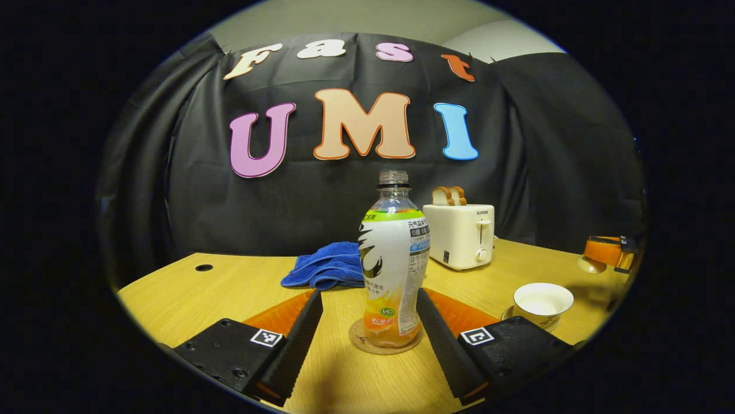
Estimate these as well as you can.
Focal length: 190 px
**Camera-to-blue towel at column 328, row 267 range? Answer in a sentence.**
Relative to the camera, the blue towel at column 328, row 267 sits at a depth of 32.0 cm.

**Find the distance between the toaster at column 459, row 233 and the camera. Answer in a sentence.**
The toaster at column 459, row 233 is at a depth of 34.2 cm.

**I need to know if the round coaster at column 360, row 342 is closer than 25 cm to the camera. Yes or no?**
Yes

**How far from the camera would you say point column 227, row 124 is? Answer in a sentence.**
The z-distance from the camera to point column 227, row 124 is 52.7 cm.

